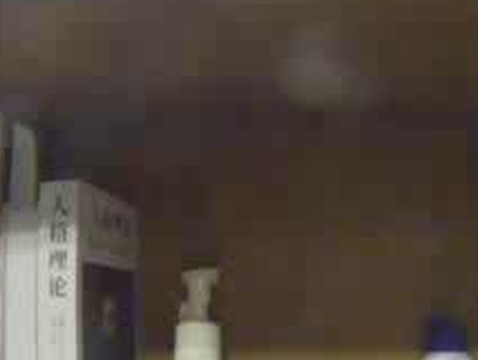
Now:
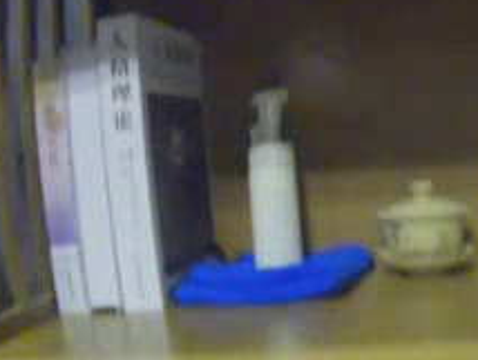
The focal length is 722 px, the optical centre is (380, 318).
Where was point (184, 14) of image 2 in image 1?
[125, 182]
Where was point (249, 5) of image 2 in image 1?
[203, 180]
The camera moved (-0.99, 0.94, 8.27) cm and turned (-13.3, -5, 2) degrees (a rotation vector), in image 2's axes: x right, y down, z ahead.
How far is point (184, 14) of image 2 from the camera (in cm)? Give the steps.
Same point in image 1: (125, 182)
Lens distortion: too large to triangulate
Depth by eye ≈ 62.6 cm
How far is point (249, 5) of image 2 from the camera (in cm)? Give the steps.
Same point in image 1: (203, 180)
Lens distortion: too large to triangulate
Depth by eye ≈ 62.1 cm
